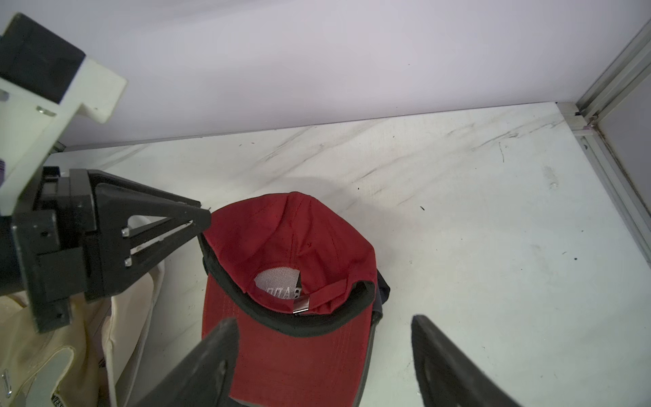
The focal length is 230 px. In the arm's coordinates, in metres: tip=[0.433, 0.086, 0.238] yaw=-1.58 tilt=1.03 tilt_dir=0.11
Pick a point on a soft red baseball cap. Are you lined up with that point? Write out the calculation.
Soft red baseball cap: at (290, 262)
Where the gripper would land if it went straight down: (350, 340)
Gap right in the image ≈ -0.081 m
Gap up in the image ≈ 0.088 m
Image right, in the arm's axes = (cos(yaw), sin(yaw)) = (cos(-1.58), sin(-1.58)) = (-0.009, -1.000)
Image up, in the arm's axes = (-sin(yaw), cos(yaw)) = (1.000, -0.009)
Move = gap right × image right + gap up × image up = -0.081 × (-0.009, -1.000) + 0.088 × (1.000, -0.009) = (0.089, 0.080) m
Target = tip + move = (0.433, 0.086) + (0.089, 0.080) = (0.522, 0.166) m
Distance to move = √(0.089² + 0.080²) = 0.120 m
Lined up (within 0.02 m)? 0.120 ≥ 0.02, so no
